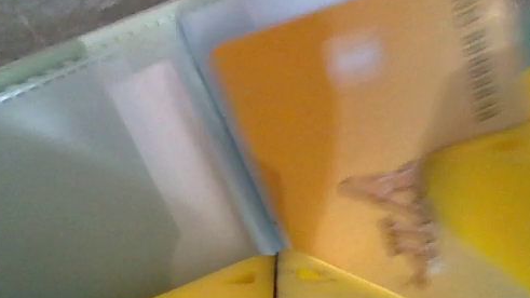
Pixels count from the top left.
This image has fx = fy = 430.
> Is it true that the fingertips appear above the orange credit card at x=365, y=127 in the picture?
no
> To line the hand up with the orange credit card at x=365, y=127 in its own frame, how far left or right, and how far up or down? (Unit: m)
right 0.017 m; up 0.033 m
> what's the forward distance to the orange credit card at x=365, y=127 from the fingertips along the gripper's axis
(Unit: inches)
0.3 in
